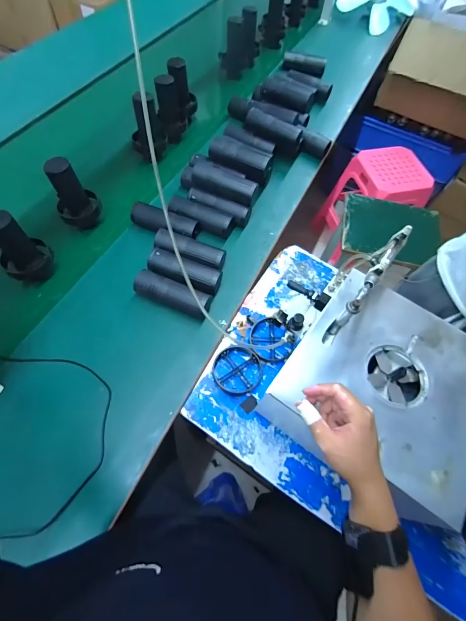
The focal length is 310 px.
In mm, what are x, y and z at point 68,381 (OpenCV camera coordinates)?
(-324, 139, 609)

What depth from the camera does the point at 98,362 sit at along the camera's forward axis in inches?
24.16

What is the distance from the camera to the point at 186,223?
75.8 cm

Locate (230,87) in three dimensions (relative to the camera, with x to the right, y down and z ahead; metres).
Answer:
(-0.010, -0.870, 1.201)

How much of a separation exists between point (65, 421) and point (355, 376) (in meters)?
0.538

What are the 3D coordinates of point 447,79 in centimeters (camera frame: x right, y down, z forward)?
(91.4, -98.3, 131.3)

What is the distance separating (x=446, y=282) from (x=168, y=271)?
624 mm

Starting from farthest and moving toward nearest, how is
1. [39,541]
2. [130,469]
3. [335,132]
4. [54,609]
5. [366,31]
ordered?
[366,31], [335,132], [130,469], [39,541], [54,609]

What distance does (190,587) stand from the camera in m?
0.284

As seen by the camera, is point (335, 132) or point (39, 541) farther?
point (335, 132)

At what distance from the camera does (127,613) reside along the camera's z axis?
0.231 metres

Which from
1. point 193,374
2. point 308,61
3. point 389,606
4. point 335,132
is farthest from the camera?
point 308,61

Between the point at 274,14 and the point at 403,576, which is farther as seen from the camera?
the point at 274,14

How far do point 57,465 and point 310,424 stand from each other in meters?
0.476

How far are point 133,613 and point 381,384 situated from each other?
1.512 ft

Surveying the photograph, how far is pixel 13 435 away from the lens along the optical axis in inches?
22.31

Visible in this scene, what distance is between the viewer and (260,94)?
40.02 inches

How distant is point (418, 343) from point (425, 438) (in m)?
0.156

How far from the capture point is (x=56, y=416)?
23.35 inches

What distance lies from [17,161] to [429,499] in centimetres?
130.8

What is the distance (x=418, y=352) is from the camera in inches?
20.55

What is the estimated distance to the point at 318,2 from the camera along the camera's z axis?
1504 millimetres

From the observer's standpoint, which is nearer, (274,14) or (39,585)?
(39,585)
